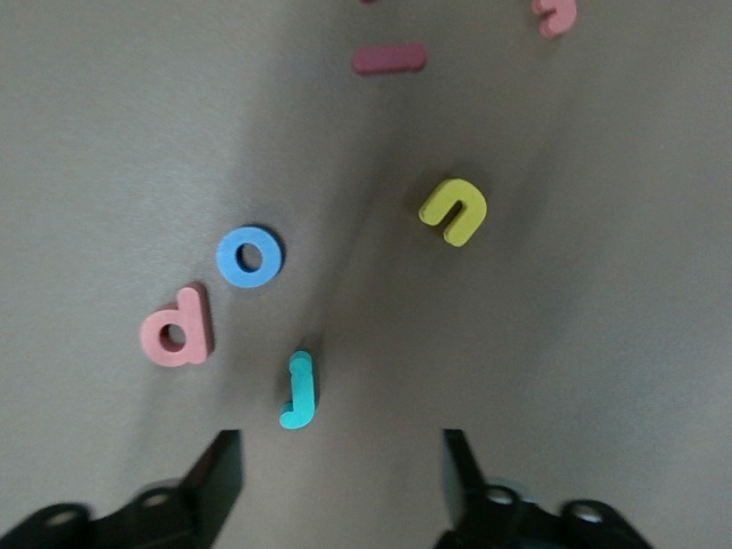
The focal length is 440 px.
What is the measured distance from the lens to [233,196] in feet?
0.584

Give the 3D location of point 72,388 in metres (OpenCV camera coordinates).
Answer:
(-0.124, 0.045, 0.183)

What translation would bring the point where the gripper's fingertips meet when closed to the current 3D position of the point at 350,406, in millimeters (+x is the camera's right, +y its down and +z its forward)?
(2, -4, 38)

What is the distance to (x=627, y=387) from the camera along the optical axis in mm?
222

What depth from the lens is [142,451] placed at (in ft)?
0.632

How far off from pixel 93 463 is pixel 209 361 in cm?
6.8

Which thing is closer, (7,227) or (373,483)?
(7,227)

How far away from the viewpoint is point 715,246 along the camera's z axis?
21.3 centimetres

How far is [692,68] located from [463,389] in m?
0.176

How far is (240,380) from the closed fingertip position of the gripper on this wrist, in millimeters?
57

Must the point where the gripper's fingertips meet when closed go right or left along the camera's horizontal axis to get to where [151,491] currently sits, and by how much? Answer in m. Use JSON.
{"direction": "left", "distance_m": 0.045}

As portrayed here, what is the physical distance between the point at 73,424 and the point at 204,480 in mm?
103

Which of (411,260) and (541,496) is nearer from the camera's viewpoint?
(411,260)

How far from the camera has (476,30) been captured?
0.588ft

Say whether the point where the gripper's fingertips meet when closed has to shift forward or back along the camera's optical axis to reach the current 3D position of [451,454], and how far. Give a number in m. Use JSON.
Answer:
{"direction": "back", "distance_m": 0.028}

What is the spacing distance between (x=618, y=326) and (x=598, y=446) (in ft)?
0.210

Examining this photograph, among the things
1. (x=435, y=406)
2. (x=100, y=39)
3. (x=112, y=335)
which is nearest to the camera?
(x=100, y=39)

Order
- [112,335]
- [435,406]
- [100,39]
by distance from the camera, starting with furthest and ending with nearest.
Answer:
[435,406] → [112,335] → [100,39]

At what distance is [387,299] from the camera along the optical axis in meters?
0.195

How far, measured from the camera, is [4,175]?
6.49 inches

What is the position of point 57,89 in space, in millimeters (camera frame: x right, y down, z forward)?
(-115, -70, 162)

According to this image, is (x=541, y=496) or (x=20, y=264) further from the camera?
(x=541, y=496)

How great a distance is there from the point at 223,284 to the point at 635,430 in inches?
8.53

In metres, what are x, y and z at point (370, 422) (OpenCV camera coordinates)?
(0.000, 0.066, 0.205)

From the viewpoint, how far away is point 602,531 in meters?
0.095

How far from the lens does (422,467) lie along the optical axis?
0.214 meters
